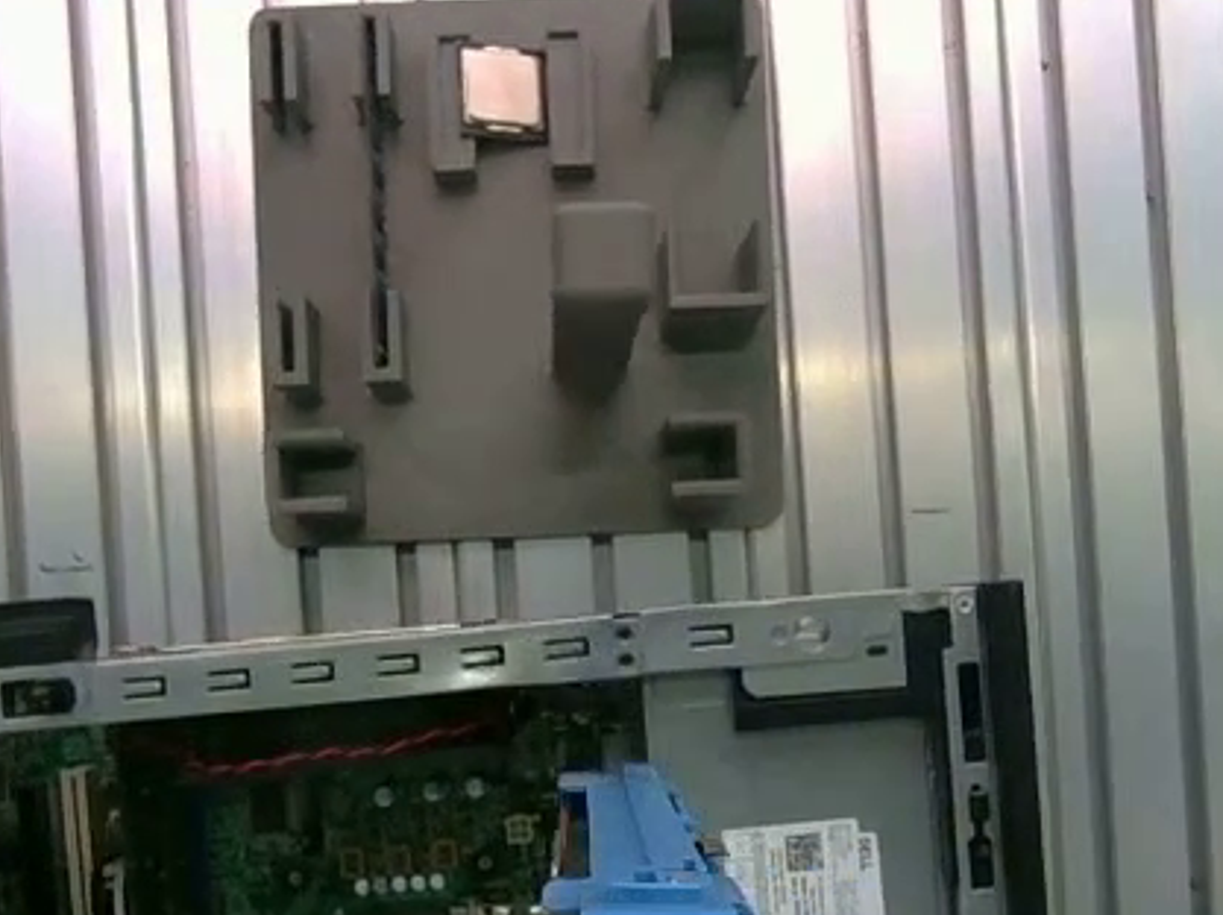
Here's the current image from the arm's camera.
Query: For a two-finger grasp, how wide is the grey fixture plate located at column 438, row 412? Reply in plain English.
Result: Best guess: 20.3 cm.
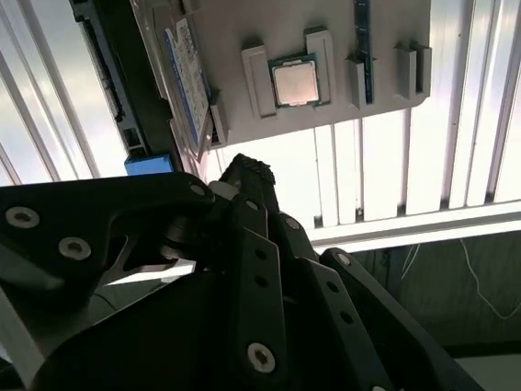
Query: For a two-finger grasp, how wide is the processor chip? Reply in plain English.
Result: Best guess: 3.2 cm.
